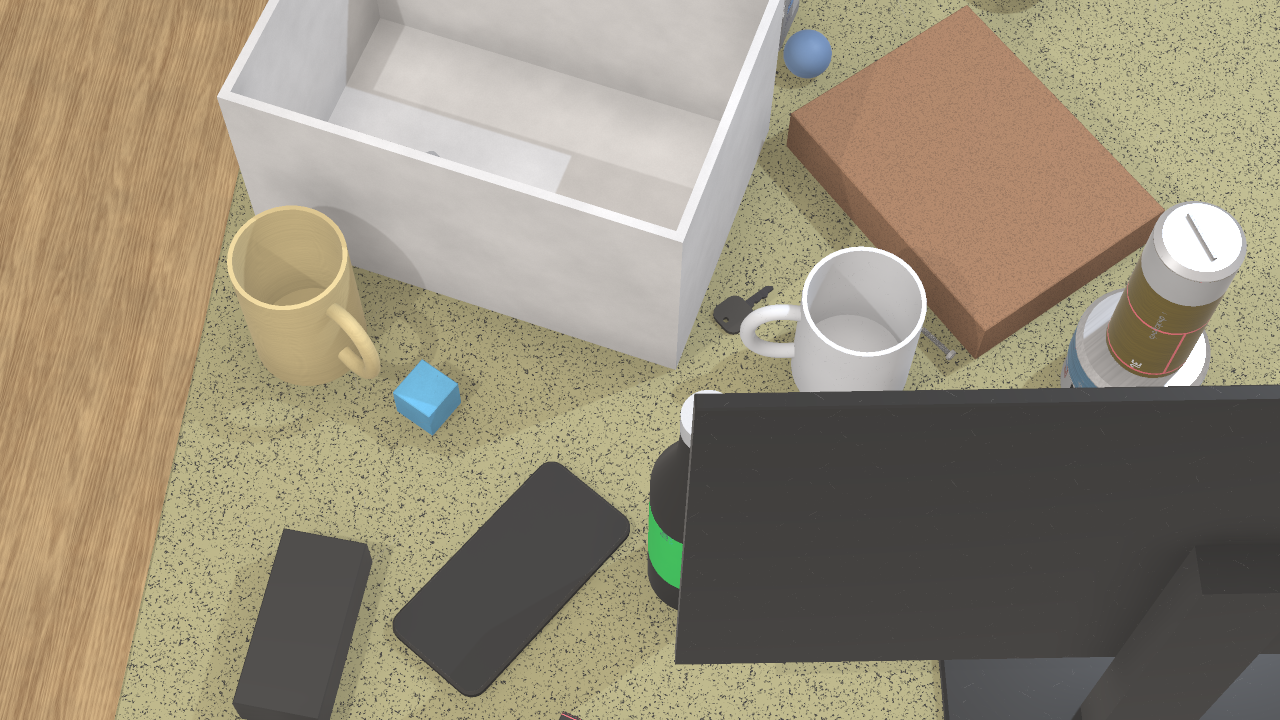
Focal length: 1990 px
How distant is the mug near 852,317 from the phone near 511,578? Give it in m. A rough figure will do.
0.3 metres

How distant is the box near 973,178 from the spot at 456,393? Give it in m. A rough figure will do.
0.4 metres

How distant is the spot at 168,633 from the spot at 1157,199? Give it in m. A rough figure will do.
0.7 metres

How distant is the spot at 269,51 from the spot at 489,18? Give it in m. A rough figure will do.
0.2 metres

How distant is the spot at 671,17 from the spot at 238,583? Give it in m. A rough figure will do.
0.5 metres

